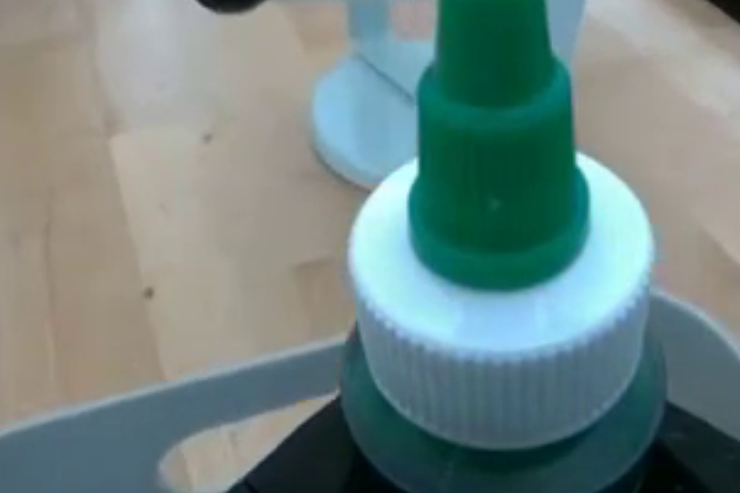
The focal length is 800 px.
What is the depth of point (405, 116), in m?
0.31
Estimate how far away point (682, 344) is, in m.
0.15
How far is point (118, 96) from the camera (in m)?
0.34
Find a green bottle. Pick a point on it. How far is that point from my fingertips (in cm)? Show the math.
Where the fingertips would meet: at (495, 411), depth ≈ 10.9 cm
Green bottle: at (503, 366), depth ≈ 6.7 cm
Ahead = object depth - fingertip depth = 6.7 - 10.9 = -4.2 cm
Right of the fingertips ≈ -0.3 cm
Down from the fingertips ≈ -1.1 cm
Total distance = sqrt(ahead^2 + right^2 + down^2) = sqrt((-4.2)^2 + (-0.3)^2 + (-1.1)^2) = 4.4 cm
